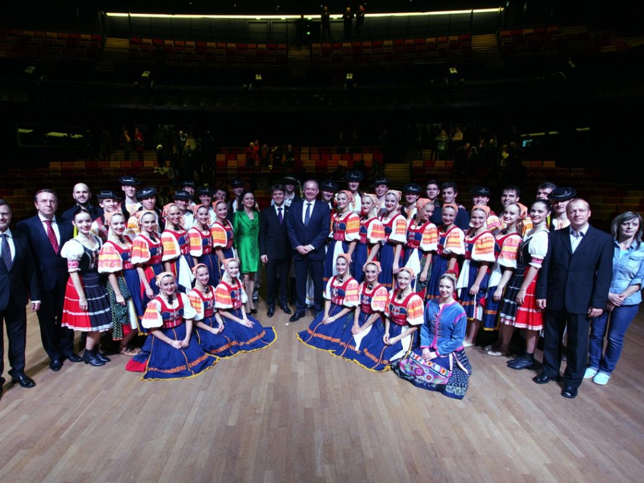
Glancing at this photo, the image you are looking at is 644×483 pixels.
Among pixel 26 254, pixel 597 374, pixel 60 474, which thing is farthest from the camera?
pixel 597 374

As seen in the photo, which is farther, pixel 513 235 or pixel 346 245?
pixel 346 245

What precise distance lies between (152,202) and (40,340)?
2.09 meters

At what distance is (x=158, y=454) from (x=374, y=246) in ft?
9.27

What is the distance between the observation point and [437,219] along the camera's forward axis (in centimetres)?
469

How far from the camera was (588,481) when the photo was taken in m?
2.40

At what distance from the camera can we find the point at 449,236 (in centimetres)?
389

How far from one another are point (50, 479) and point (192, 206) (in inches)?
128

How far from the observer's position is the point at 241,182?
16.6 feet

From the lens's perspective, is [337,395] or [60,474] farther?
[337,395]

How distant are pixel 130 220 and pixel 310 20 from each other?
15.3 metres

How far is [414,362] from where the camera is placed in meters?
3.42

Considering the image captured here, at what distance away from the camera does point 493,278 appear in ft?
12.4

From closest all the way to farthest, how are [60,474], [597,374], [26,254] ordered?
[60,474] < [26,254] < [597,374]

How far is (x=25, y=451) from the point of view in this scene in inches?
97.8

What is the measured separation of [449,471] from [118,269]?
309 centimetres

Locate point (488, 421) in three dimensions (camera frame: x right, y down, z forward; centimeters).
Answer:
(129, 139, 294)

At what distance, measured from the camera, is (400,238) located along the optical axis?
13.5ft

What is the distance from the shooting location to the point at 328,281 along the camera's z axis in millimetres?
4245

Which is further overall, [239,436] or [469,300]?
[469,300]

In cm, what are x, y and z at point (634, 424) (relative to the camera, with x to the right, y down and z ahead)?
(242, 142, 298)

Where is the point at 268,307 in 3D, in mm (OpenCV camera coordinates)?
(-739, 916, 5090)

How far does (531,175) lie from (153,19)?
17373 millimetres
